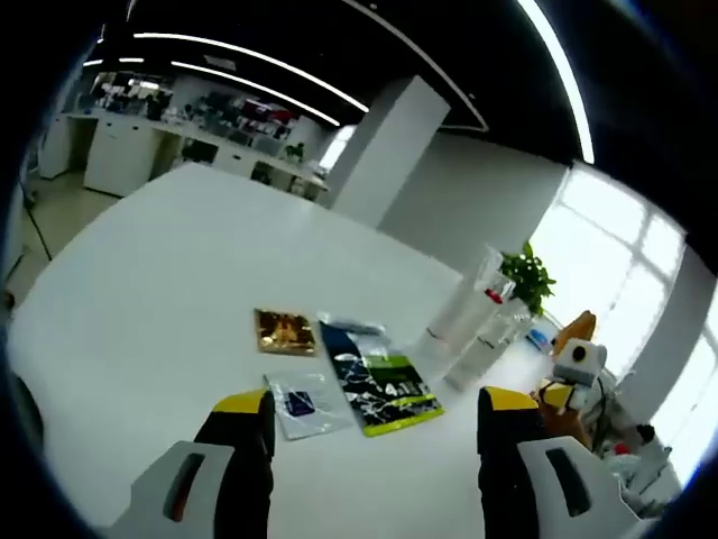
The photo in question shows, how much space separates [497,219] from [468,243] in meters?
0.486

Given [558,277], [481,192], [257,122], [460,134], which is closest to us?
[558,277]

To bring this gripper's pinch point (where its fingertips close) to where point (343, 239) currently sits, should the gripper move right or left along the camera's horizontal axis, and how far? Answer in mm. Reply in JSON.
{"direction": "left", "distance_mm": 42}

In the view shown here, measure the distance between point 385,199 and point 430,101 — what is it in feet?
5.091

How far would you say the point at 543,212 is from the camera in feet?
6.843

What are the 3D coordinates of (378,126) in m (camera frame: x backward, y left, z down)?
(-2.395, -0.092, -1.881)

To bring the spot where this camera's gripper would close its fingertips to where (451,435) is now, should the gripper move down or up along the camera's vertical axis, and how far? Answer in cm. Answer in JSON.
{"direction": "down", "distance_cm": 4.6}

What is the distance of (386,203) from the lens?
10.035 ft

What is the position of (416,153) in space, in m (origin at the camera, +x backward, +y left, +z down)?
(-2.809, -0.614, -1.750)

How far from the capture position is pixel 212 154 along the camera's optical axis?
1786mm

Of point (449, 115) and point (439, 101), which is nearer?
point (439, 101)

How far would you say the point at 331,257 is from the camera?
0.287m

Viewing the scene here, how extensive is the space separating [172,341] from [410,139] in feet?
10.644

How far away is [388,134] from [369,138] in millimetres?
255

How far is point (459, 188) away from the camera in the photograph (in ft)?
9.855

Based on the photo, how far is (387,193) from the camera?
298.5 centimetres

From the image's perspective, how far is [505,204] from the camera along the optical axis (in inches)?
96.98

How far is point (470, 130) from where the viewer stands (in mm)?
2948

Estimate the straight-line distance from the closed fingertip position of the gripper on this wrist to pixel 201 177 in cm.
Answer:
40.8

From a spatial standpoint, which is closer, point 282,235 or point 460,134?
point 282,235

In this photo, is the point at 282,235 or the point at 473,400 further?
the point at 282,235

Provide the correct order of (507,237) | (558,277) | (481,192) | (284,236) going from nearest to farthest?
(284,236)
(558,277)
(507,237)
(481,192)

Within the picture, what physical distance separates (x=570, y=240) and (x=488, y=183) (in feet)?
4.348

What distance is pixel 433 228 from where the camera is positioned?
10.569ft

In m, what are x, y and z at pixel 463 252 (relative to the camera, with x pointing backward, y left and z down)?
(-2.802, -1.160, -0.400)

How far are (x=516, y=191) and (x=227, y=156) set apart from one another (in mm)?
3185

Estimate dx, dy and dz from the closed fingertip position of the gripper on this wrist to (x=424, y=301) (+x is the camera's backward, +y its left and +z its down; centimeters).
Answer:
(-20.3, -7.8, -2.6)
